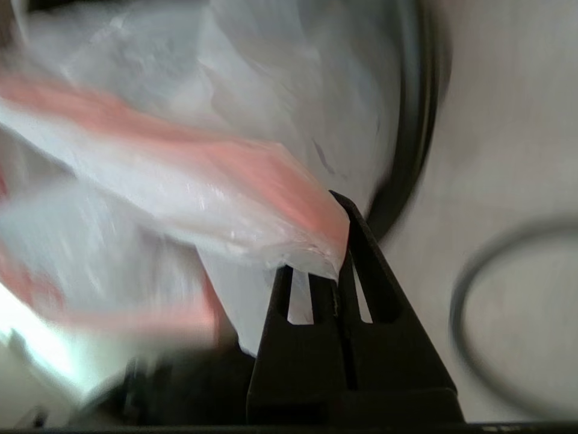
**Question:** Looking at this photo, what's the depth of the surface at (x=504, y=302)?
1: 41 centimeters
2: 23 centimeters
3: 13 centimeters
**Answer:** 1

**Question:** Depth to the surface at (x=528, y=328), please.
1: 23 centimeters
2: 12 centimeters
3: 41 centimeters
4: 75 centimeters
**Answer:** 3

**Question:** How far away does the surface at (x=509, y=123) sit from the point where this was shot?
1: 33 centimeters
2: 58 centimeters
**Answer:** 1

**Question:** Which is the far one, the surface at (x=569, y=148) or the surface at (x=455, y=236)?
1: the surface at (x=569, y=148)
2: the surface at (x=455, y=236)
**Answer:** 2

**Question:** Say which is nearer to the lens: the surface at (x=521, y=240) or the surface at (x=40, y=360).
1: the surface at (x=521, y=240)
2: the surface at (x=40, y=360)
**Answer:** 1

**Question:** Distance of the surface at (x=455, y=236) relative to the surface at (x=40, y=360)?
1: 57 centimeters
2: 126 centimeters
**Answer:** 2

